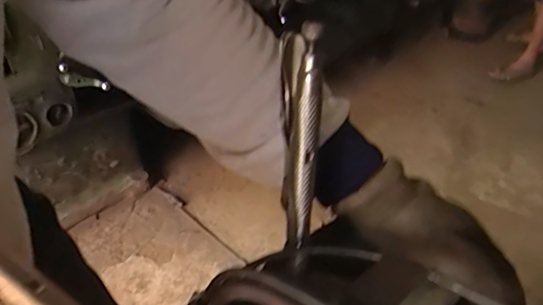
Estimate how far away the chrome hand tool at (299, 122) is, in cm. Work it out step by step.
Opposite edges: (302, 25), (302, 247)
Physical size across the view ≈ 14.0 cm
Size in the image = 247 - 25 = 222 px
Focal length ≈ 470 px
Distance from the camera = focal length · physical size / size in the image = 470 · 14.0 / 222 = 29.6 cm
